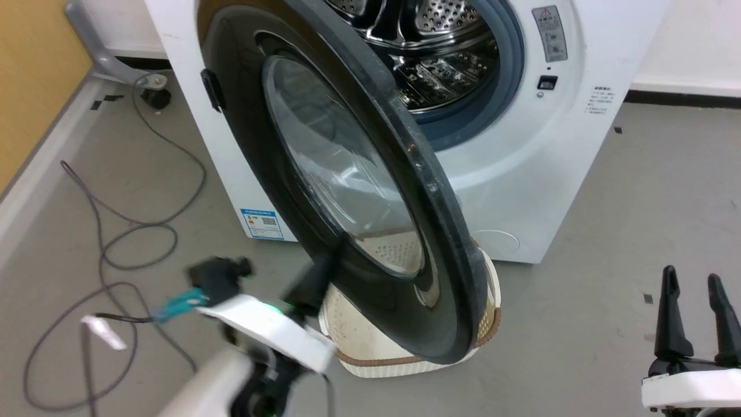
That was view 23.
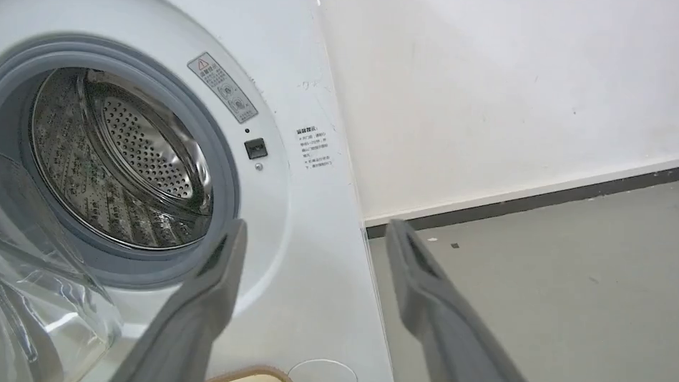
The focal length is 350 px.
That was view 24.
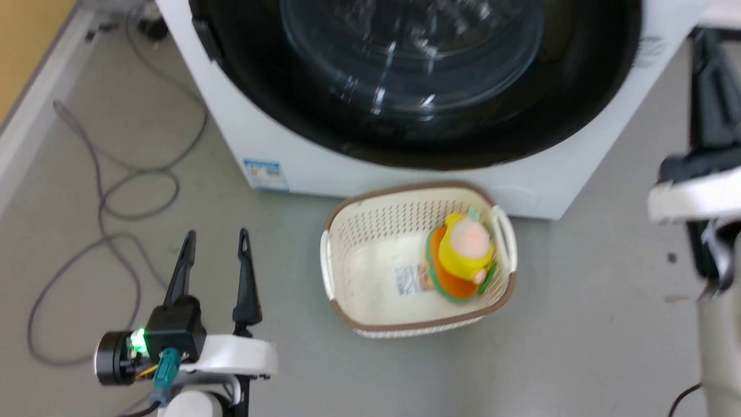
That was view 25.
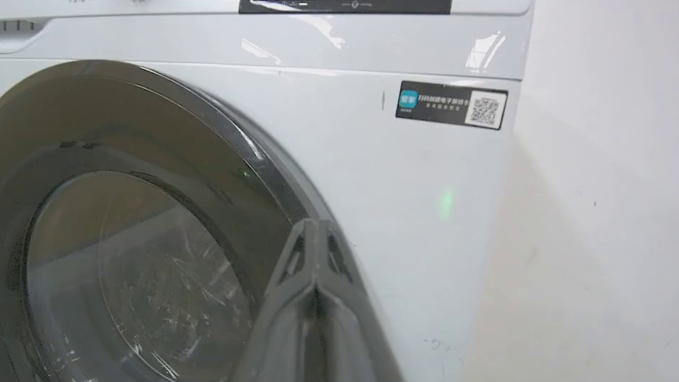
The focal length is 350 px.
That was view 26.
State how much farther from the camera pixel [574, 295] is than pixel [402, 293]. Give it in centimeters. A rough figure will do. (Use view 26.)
47
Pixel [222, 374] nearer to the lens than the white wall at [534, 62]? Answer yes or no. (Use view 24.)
Yes.
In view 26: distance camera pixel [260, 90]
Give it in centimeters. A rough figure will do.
25
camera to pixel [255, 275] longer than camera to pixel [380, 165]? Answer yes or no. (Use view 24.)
No.
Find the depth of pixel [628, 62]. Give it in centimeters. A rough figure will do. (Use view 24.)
84
